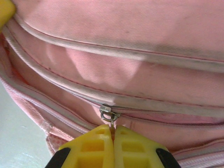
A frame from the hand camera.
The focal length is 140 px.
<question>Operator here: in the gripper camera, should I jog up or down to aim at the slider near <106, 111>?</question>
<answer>up</answer>
